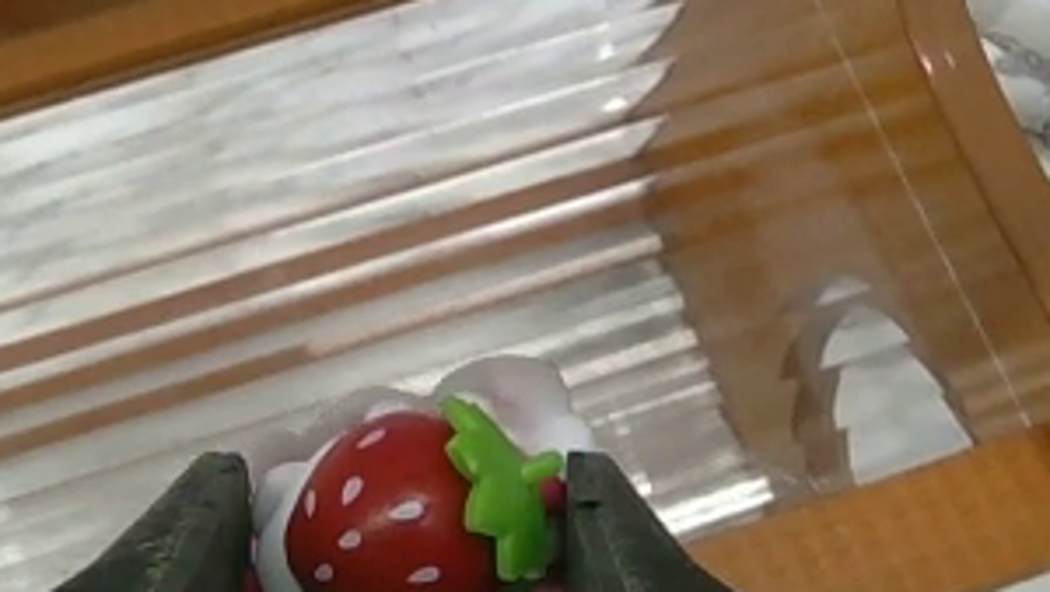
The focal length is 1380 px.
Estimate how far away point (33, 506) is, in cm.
36.2
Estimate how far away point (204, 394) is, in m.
0.373
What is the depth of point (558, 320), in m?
0.379
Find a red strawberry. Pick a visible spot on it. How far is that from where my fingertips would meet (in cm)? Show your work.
Where the fingertips would meet: pixel (408, 491), depth ≈ 14.9 cm
Red strawberry: pixel (379, 548), depth ≈ 12.9 cm
Forward = object depth - fingertip depth = 12.9 - 14.9 = -2.0 cm
Right of the fingertips ≈ -0.2 cm
Down from the fingertips ≈ 0.3 cm
Straight-line distance = √(forward² + right² + down²) = √((-2.0)² + (-0.2)² + 0.3²) = 2.0 cm
